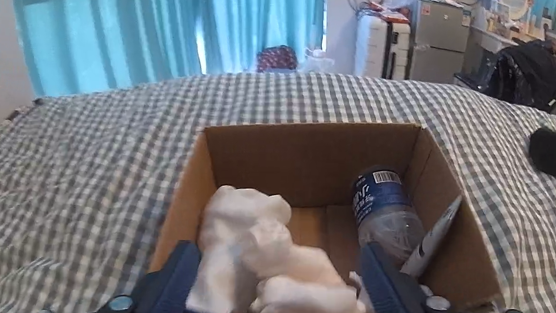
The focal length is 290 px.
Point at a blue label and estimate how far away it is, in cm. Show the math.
Pixel: (377, 189)
Edges: (352, 204), (401, 184)
Size in the image = sqrt((401 - 352)**2 + (204 - 184)**2) = 53 px
Real size ~ 5.2 cm
Depth = focal length * real size / size in the image = 290 * 5.2 / 53 = 28.5 cm
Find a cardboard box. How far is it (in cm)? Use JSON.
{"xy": [311, 165], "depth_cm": 28.9}
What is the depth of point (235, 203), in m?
0.227
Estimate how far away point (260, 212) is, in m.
0.222
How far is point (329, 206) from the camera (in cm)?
32.5
